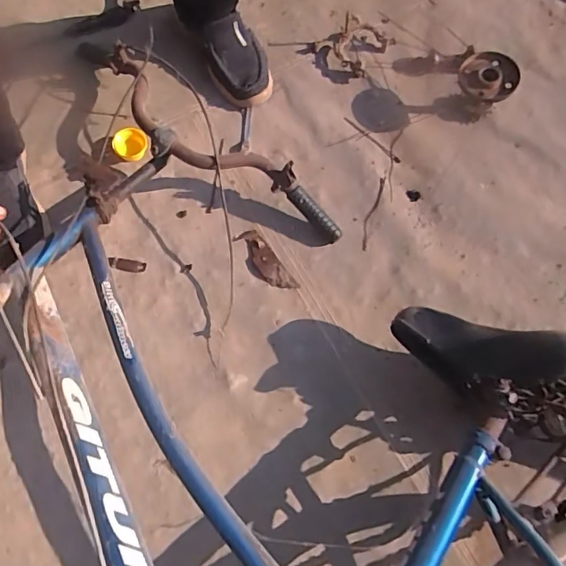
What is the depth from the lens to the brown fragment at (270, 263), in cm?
75.9
